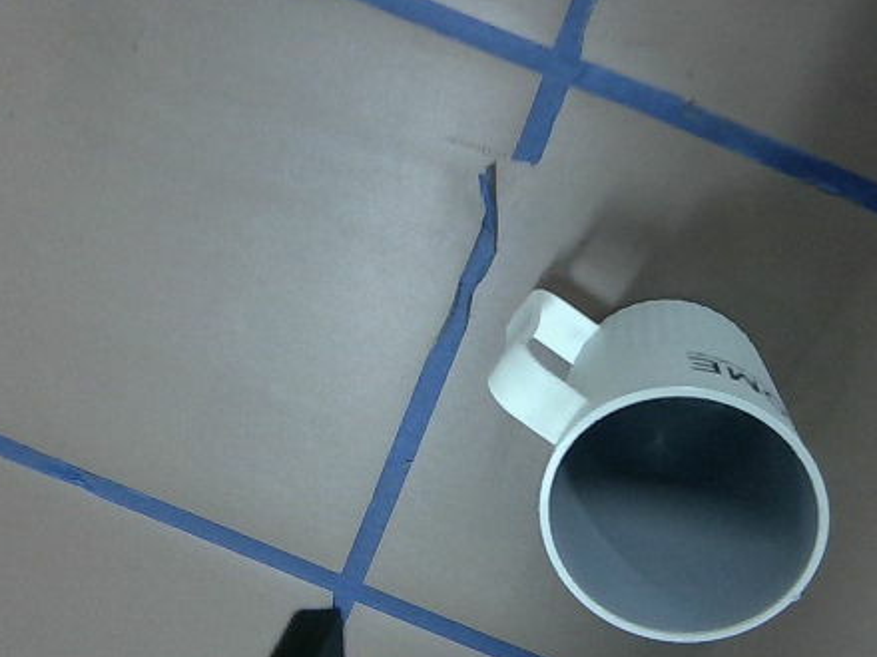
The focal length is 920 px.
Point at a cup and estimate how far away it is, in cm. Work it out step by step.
Location: (682, 504)
Endpoints: (614, 312), (726, 636)
Apparent size = sqrt((726 - 614)^2 + (636 - 312)^2) = 343 px
True size ≈ 11.8 cm
Distance = focal length * true size / apparent size = 920 * 11.8 / 343 = 31.7 cm
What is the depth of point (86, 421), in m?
0.383
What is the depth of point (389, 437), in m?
0.375
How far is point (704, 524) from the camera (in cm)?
33.3
